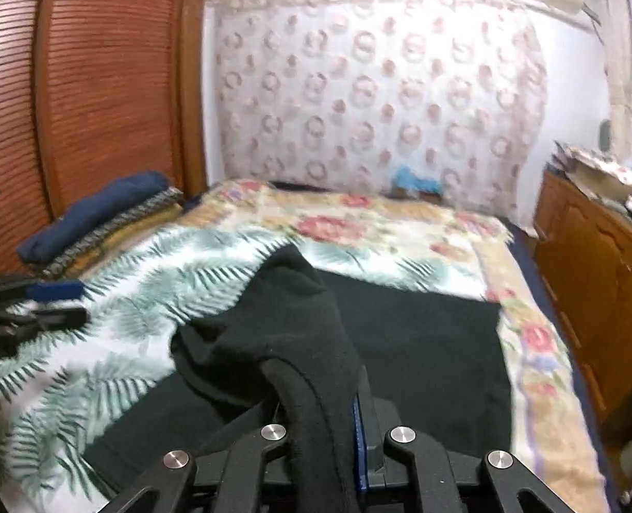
From the camera's viewpoint, is the palm-leaf-print white bedspread at (x=101, y=318) closer in than the black fleece garment at (x=328, y=442)?
[A] Yes [B] No
Answer:
B
From the camera's viewpoint, is the spot at pixel (x=443, y=481) closer in than the spot at pixel (x=210, y=174)?
[A] Yes [B] No
Answer:
A
From the camera's viewpoint, is the spot at pixel (x=408, y=203) closer in than the spot at pixel (x=417, y=348)?
[A] Yes [B] No
Answer:
B
From the camera's viewpoint, is the spot at pixel (x=235, y=244) closer in than the spot at pixel (x=511, y=79)?
[A] No [B] Yes
Answer:
B
